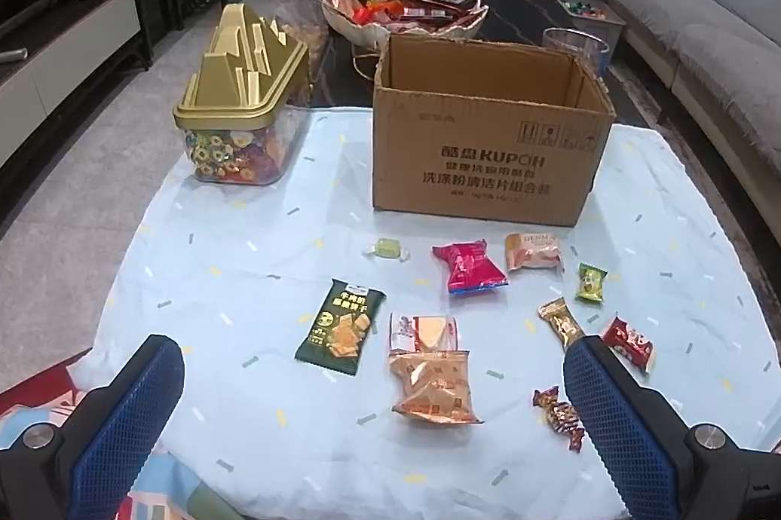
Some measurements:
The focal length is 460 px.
<question>Given that the open cardboard box at pixel <488, 140> won't move, must the gold-lidded candy jar go left or right to reach it?</question>
<answer>Right.</answer>
<question>If the gold-lidded candy jar were slid to the green packet at pixel <341, 326>, which way would it move in the image, down or up?</question>
<answer>Down.</answer>
<question>In the photo, is the pink packet at pixel <467, 266> right or left of the gold-lidded candy jar?</question>
<answer>Right.</answer>
<question>Does the width of the green packet at pixel <341, 326> fall short of 3 centimeters? Yes or no?</question>
<answer>No.</answer>
<question>Keeping the orange packet at pixel <433, 385> where it is, which way must the gold-lidded candy jar be moved to reach it, right or left?</question>
<answer>Right.</answer>
